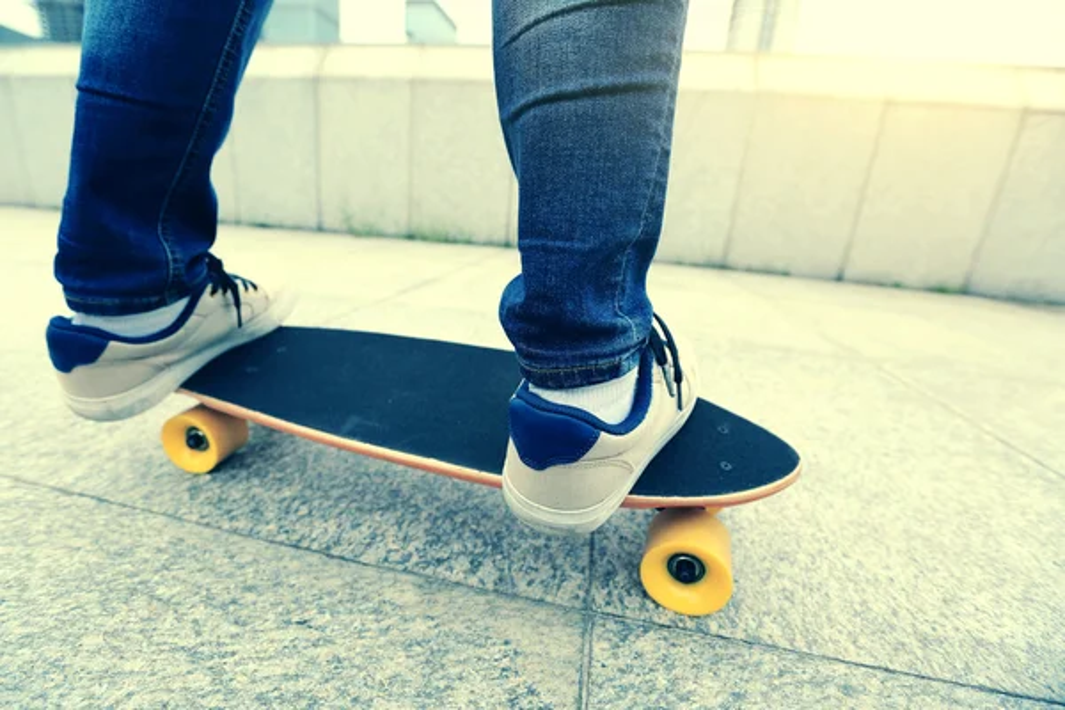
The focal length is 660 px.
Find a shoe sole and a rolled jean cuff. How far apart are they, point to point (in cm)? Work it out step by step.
Shoe sole: at (178, 370), depth ≈ 65.0 cm
Rolled jean cuff: at (579, 371), depth ≈ 47.1 cm
Gap across the image ≈ 38.2 cm
Depth gap = 65.0 - 47.1 = 17.9 cm
Distance = √(gap across the image² + depth gap²) = √(38.2² + 17.9²) = 42.2 cm
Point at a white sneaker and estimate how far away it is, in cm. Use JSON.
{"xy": [160, 354], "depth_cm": 62.8}
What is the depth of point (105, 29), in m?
0.512
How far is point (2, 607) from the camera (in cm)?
46.4
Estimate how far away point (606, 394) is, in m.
0.488
